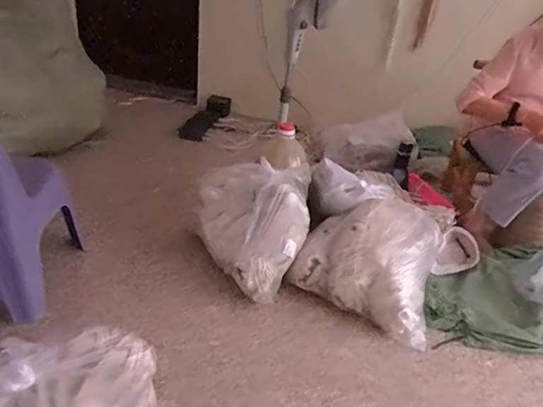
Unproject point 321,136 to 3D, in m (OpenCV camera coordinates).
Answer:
(0.231, -0.310, 2.096)

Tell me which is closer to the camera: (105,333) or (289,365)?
(105,333)

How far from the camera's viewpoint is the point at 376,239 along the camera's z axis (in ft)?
4.391

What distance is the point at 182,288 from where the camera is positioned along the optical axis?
1.396 metres

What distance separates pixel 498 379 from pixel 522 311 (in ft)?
0.944

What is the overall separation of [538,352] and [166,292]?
43.03 inches

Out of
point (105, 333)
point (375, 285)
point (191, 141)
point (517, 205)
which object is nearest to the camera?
point (105, 333)

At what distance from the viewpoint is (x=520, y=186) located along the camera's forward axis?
1.567m

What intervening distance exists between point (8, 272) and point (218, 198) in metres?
0.646

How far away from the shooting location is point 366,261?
132.5 cm

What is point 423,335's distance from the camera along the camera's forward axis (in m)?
1.291

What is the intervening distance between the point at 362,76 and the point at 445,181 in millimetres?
690

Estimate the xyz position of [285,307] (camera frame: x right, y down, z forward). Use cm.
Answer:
(4.2, 31.6, 136.8)

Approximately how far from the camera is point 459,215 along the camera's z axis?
5.703ft

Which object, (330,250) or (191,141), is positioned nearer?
(330,250)

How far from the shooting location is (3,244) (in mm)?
1279

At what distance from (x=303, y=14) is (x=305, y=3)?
0.051 meters

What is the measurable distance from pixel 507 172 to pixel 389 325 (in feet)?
2.398

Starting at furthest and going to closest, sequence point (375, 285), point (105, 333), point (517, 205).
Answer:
1. point (517, 205)
2. point (375, 285)
3. point (105, 333)

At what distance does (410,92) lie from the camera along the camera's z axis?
2.306 meters

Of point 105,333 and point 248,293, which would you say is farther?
point 248,293

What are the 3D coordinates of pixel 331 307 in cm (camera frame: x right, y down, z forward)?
(18.3, 32.0, 138.6)

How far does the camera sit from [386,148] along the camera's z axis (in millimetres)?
2047
